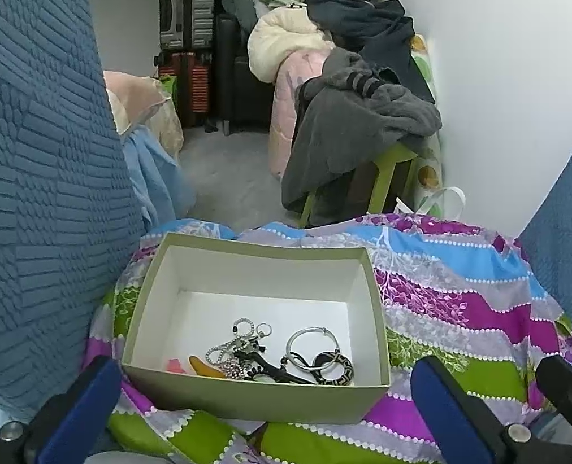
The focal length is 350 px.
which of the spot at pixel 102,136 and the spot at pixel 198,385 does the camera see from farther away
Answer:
The spot at pixel 102,136
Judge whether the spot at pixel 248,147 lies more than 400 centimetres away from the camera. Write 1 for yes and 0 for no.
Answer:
0
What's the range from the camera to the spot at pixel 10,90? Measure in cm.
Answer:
17.6 centimetres
